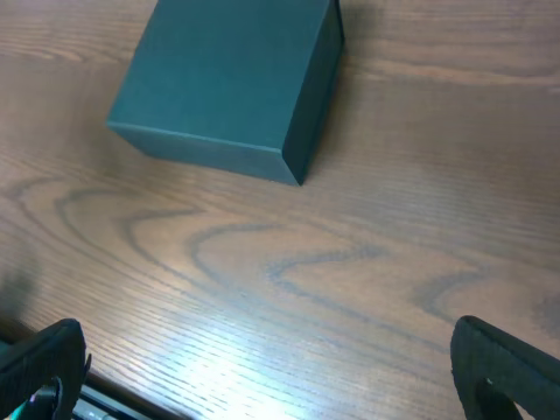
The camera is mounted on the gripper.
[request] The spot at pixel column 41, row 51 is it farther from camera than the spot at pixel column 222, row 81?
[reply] Yes.
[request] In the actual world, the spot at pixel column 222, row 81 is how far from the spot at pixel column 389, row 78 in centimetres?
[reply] 17.6
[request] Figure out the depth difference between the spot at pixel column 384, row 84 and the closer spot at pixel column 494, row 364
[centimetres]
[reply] 32.0
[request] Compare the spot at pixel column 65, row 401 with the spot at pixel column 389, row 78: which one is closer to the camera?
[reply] spot at pixel column 65, row 401
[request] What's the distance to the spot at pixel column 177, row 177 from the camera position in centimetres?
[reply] 43.8
